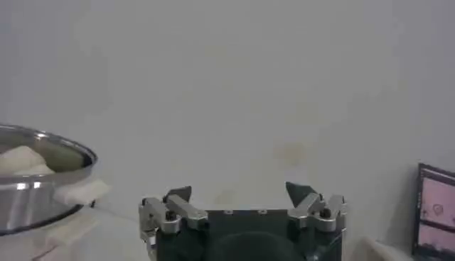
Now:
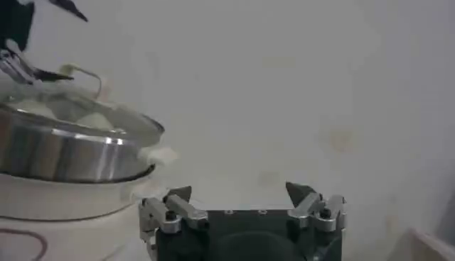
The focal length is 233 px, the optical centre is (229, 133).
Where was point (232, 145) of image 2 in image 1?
[187, 165]
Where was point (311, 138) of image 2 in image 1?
[265, 154]
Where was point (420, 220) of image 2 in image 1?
[372, 228]
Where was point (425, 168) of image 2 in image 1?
[373, 177]
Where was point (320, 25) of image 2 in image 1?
[267, 43]
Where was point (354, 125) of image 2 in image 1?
[305, 139]
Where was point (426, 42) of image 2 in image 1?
[364, 58]
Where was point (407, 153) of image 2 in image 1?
[357, 164]
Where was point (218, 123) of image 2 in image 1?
[171, 143]
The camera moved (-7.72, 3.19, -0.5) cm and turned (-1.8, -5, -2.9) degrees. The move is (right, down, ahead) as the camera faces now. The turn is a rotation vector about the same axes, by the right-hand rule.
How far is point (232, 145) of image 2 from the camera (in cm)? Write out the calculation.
Same point in image 1: (187, 165)
Lens distortion: small
Without the rotation = (187, 165) rotated by (1.8, 5, 2.9) degrees = (206, 156)
Disparity in x = 206 - 232 = -26 px
Pixels from centre = 206 - 229 = -23 px
Depth = (focal length * move right - pixels from centre * move ahead) / disparity = (233 * (-7.72) - (-23) * (-0.5)) / (-26) = (-1798.76 - 11.5) / (-26) = -1810.26 / (-26) = 69.6 cm
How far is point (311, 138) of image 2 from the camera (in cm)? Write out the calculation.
Same point in image 1: (265, 154)
Lens distortion: small
Without the rotation = (265, 154) rotated by (1.8, 5, 2.9) degrees = (285, 149)
Disparity in x = 285 - 311 = -26 px
Pixels from centre = 285 - 229 = 56 px
Depth = (focal length * move right - pixels from centre * move ahead) / disparity = (233 * (-7.72) - 56 * (-0.5)) / (-26) = (-1798.76 - (-28)) / (-26) = -1770.76 / (-26) = 68.1 cm
